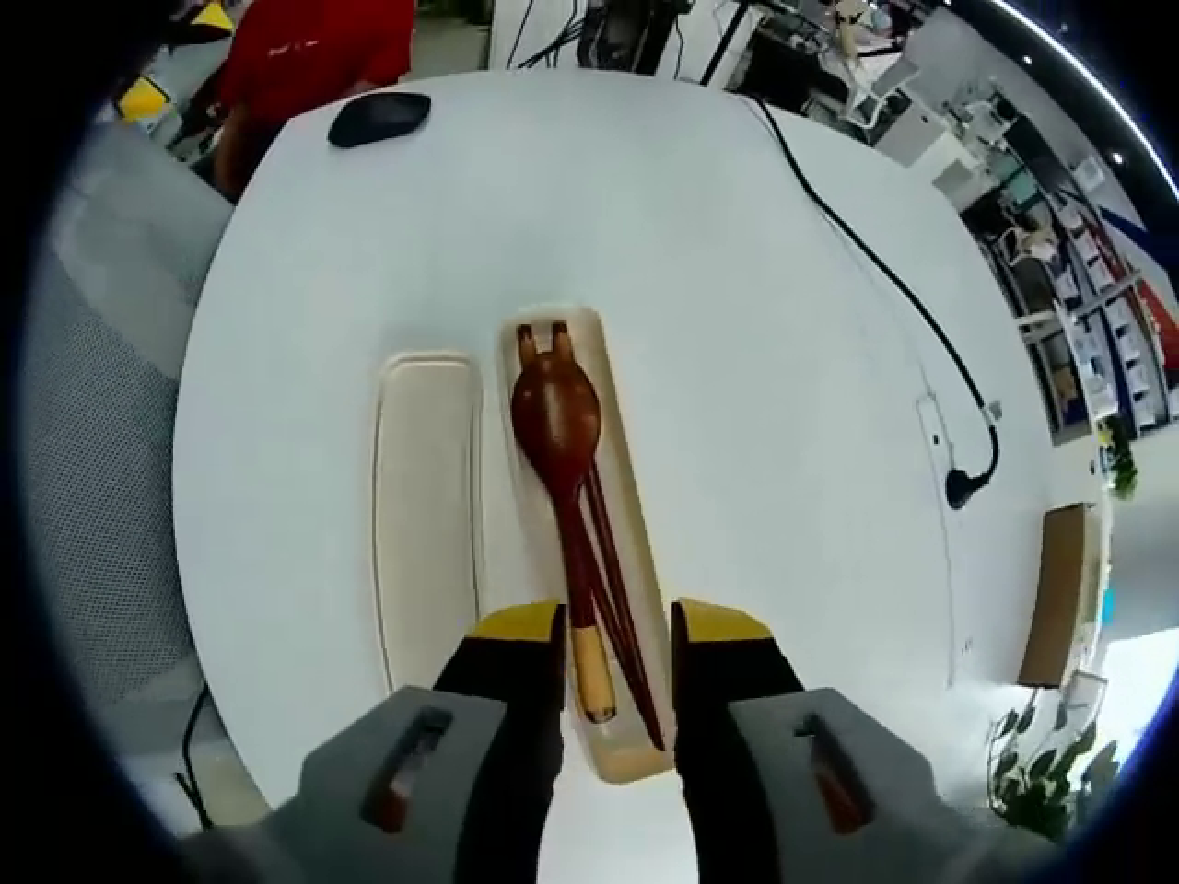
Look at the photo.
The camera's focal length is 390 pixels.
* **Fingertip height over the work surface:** 5 centimeters.
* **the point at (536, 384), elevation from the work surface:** 2 centimeters.
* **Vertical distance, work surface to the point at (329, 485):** 0 centimeters.
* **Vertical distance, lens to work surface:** 19 centimeters.
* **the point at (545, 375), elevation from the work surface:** 2 centimeters.
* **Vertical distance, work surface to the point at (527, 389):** 2 centimeters.
